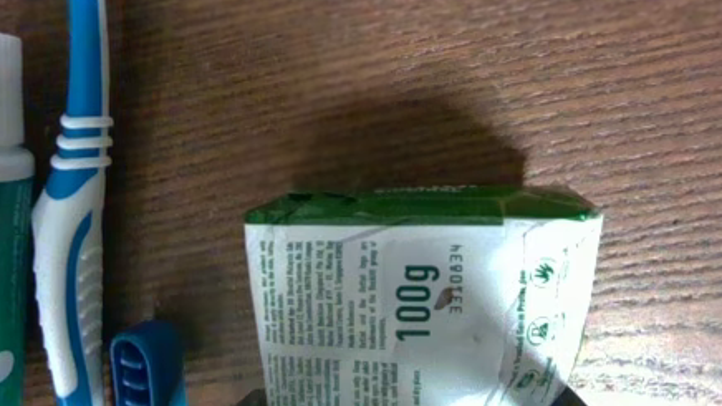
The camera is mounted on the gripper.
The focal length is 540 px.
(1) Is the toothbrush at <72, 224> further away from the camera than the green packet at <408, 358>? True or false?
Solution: True
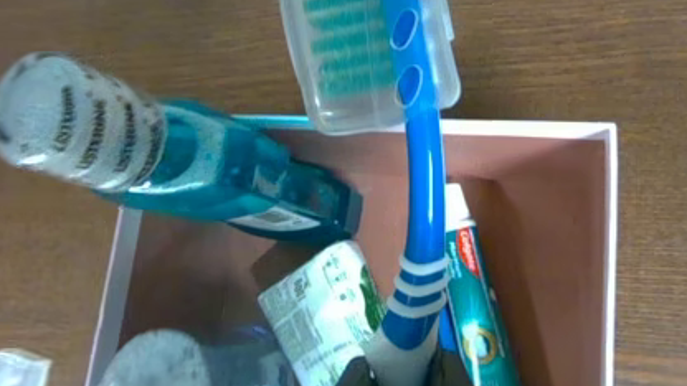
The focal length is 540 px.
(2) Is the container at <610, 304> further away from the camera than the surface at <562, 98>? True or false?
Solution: False
